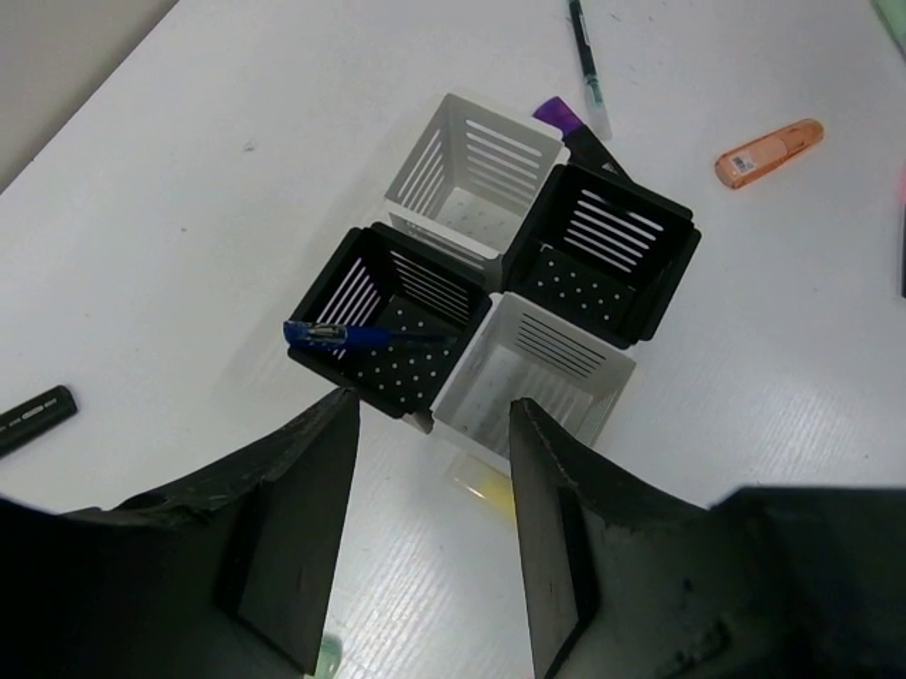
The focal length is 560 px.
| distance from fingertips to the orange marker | 36.3 centimeters. |
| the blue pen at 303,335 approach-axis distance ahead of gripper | 9.7 centimeters. |
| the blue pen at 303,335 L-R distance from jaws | Left: 7.0 centimeters. |
